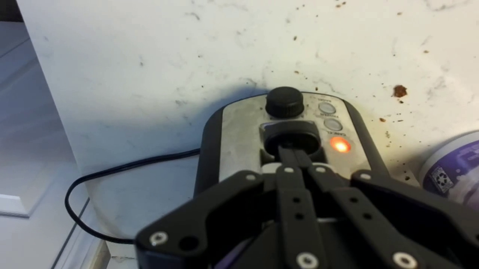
I'd like to know the width of the round black dial at <285, 102>.
A. 1.2 centimetres
B. 2.6 centimetres
Answer: B
Not the pixel distance, the real one: how far is the orange button light at <340, 144> from the dark lever at <292, 130>?
A. 2.0 centimetres
B. 3.2 centimetres
Answer: B
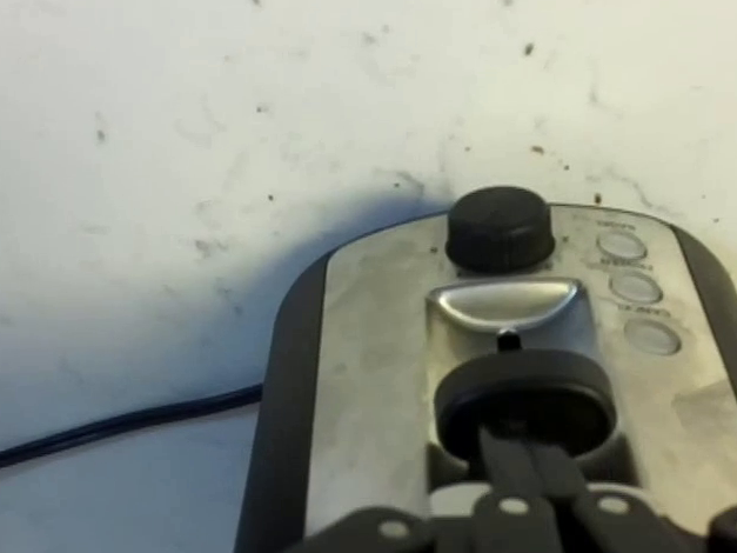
I'd like to know the width of the dial at <500, 230>. Give it in cm.
Answer: 2.6 centimetres.
